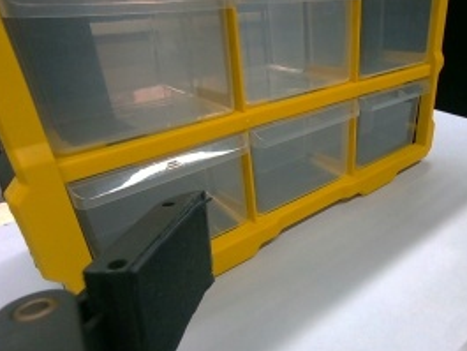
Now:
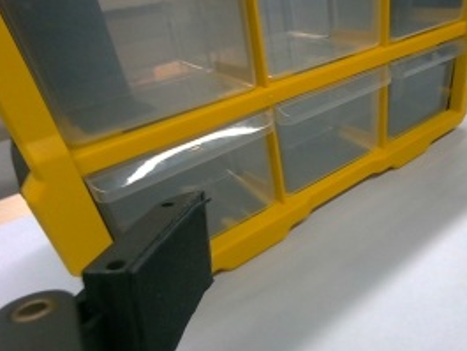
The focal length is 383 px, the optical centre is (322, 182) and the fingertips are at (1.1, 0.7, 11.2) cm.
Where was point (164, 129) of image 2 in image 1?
[145, 144]
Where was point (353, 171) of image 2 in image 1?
[322, 196]
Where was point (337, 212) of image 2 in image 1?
[306, 233]
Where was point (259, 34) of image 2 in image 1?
[240, 65]
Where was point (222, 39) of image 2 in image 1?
[205, 68]
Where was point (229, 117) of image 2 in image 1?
[207, 137]
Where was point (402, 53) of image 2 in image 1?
[371, 89]
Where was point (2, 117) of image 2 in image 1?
out of view
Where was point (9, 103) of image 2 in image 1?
[4, 110]
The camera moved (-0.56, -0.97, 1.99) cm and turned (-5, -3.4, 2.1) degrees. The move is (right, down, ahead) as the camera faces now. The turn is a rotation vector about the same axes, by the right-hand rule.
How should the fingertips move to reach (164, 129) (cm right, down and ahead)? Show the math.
In image 1: (145, 144)
Lens distortion: small
Corrected for the turn = (145, 144) rotated by (5, 3.4, -2.1) degrees = (168, 117)
Shift in y = 117 - 129 = -12 px
Pixels from centre = 117 - 182 = -65 px
Depth = (focal length * move down - pixels from centre * move ahead) / shift = (383 * (-0.97) - (-65) * 1.99) / (-12) = (-371.51 - (-129.35)) / (-12) = -242.16 / (-12) = 20.2 cm
Right of the camera = (x - centre x) * depth / focal length = (164 - 322) * 20.2 / 383 = -8.3 cm
Down from the camera = (y - centre y) * depth / focal length = (129 - 182) * 20.2 / 383 = -2.8 cm
From the fingertips = (right, down, depth) - fingertips = (-8.3, -2.8, 20.2) - (1.1, 0.7, 11.2) = (-9.4, -3.5, 9.0) cm
Would closing now pinch that exact spot? no
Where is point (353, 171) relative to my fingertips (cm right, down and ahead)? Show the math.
In image 1: (322, 196)
Lens distortion: small
Corrected for the turn = (322, 196) rotated by (5, 3.4, -2.1) degrees = (345, 162)
Shift in y = 162 - 171 = -9 px, too small to triangulate
Depth ~ 33.9 cm
Right of the camera = (x - centre x) * depth / focal length = (353 - 322) * 33.9 / 383 = 2.7 cm
Down from the camera = (y - centre y) * depth / focal length = (171 - 182) * 33.9 / 383 = -1.0 cm
From the fingertips = (right, down, depth) - fingertips = (2.7, -1.0, 33.9) - (1.1, 0.7, 11.2) = (1.6, -1.7, 22.7) cm
Would closing now pinch that exact spot? no
